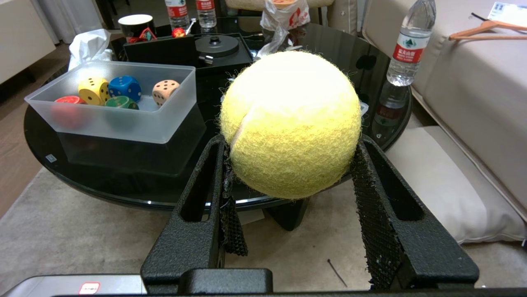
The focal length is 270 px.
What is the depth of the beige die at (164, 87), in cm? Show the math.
Actual size ≈ 5.4 cm
Edges: (154, 100), (171, 80)
Size in pixels = √((171 - 154)² + (100 - 80)²) = 26 px
Depth = focal length · actual size / size in pixels = 270 · 5.4 / 26 = 56.1 cm
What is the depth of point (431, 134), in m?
0.93
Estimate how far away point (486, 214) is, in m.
0.70
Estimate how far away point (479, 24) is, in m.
0.95
